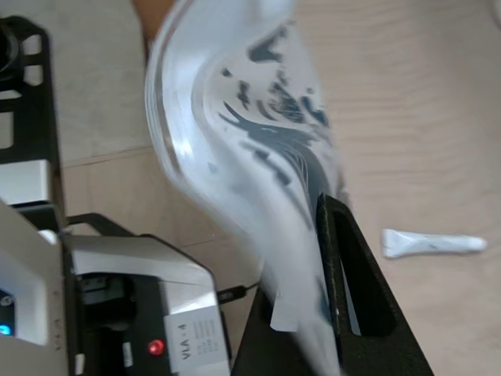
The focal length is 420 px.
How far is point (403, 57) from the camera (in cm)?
37.4
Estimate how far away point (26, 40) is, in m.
0.536
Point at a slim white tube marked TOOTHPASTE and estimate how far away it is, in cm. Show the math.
Position in the image: (402, 243)
Edges: (382, 243), (486, 243)
Size in the image = 486 - 382 = 104 px
Physical size ~ 7.7 cm
Depth = focal length * physical size / size in the image = 420 * 7.7 / 104 = 31.1 cm
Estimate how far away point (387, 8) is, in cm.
39.6
